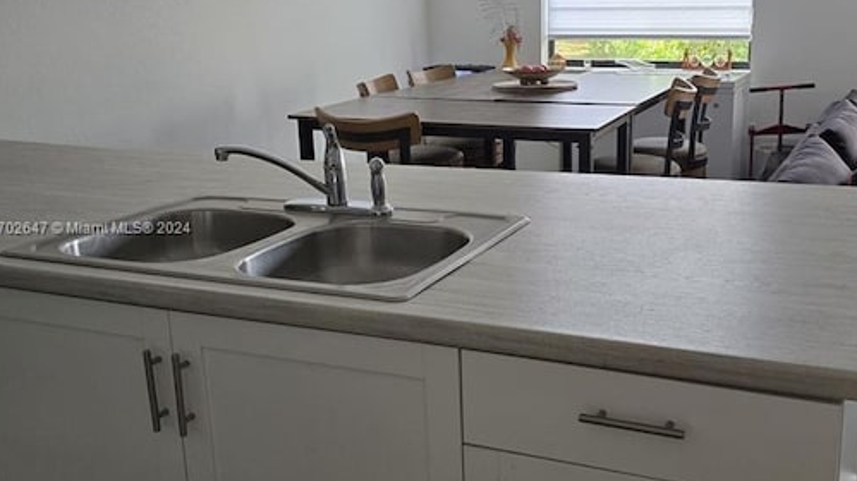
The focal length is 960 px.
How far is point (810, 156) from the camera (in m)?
3.287
